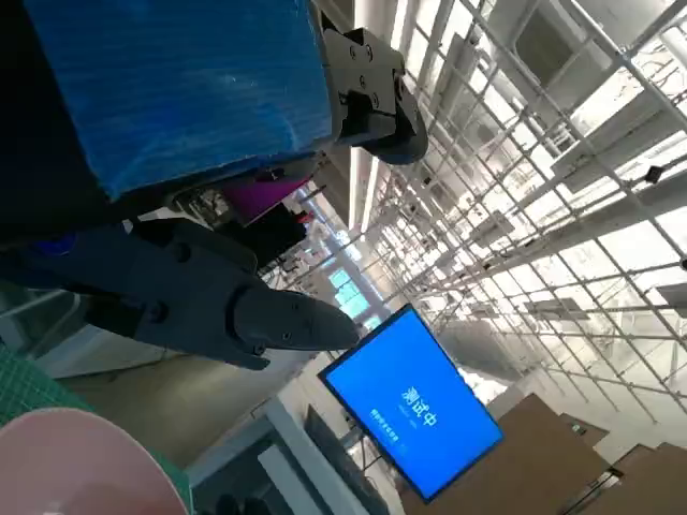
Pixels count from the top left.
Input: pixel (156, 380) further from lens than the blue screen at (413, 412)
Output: yep
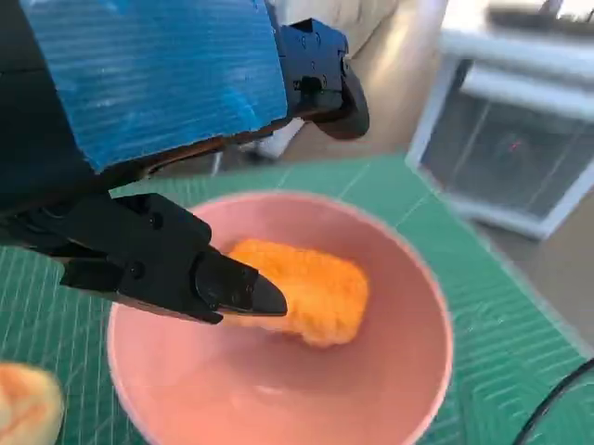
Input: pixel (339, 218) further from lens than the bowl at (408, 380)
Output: yep
